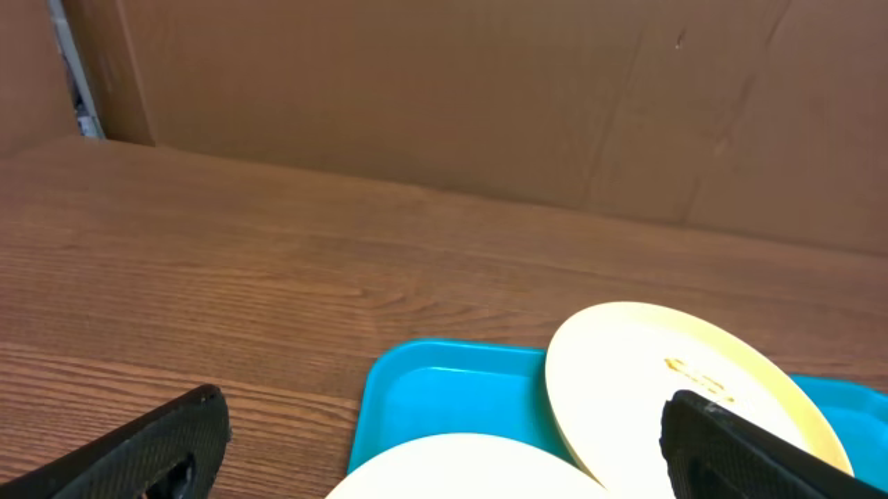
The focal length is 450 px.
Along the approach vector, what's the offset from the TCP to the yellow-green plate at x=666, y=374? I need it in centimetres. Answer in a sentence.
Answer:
Counting only the direction the gripper points, the yellow-green plate at x=666, y=374 is ahead of the jaw tips by 18.4 centimetres.
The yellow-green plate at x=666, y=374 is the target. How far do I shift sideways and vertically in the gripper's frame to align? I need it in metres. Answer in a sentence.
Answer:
To line the gripper up with the yellow-green plate at x=666, y=374 in its own frame, it should move 0.162 metres right and 0.154 metres down.
